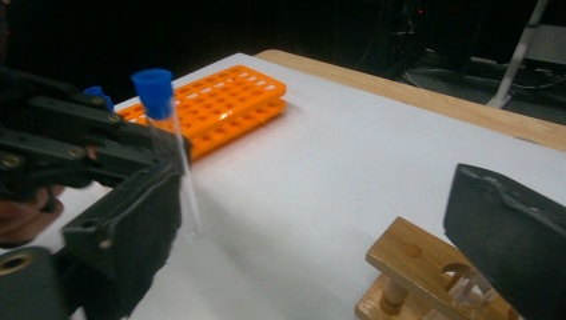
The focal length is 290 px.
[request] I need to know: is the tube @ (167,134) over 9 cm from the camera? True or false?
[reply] True
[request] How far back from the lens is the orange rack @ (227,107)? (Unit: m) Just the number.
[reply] 0.39
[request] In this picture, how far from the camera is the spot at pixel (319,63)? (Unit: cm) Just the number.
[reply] 63
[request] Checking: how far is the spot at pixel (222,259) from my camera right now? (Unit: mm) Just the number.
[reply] 261
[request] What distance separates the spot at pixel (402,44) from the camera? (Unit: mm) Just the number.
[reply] 1767
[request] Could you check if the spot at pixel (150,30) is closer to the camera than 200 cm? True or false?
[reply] True
